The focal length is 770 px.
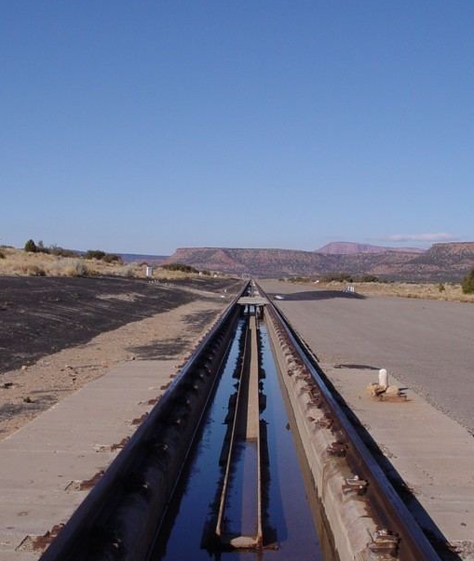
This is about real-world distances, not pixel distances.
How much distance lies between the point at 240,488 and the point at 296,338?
1246 centimetres

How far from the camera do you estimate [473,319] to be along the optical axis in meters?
31.6

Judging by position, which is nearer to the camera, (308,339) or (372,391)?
(372,391)

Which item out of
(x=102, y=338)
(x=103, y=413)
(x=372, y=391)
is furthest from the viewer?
(x=102, y=338)

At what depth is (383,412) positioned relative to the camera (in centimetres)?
918

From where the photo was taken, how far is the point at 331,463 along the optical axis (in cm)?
635

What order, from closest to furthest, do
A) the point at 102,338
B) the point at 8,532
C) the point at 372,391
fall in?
1. the point at 8,532
2. the point at 372,391
3. the point at 102,338

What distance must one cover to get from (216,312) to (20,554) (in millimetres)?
27584

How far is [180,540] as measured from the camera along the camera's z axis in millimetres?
5617

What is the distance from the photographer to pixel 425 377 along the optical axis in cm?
1289

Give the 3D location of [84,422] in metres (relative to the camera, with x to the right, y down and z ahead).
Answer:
(-1.60, 1.49, 8.01)

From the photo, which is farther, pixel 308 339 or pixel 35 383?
pixel 308 339

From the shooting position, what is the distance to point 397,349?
17.8m

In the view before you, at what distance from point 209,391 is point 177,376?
2084 millimetres

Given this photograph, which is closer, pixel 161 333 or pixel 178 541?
pixel 178 541

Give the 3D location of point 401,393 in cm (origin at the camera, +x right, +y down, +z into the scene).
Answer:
(225, 154, 1048)

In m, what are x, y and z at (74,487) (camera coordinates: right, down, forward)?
(-1.21, 1.54, 5.70)

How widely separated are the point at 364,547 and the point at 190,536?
167 cm

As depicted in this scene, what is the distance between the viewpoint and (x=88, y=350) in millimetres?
15802

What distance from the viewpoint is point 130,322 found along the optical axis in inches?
946

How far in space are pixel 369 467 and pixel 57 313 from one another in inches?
656

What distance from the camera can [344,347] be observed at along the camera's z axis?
1786cm

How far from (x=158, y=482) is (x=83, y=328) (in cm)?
1419
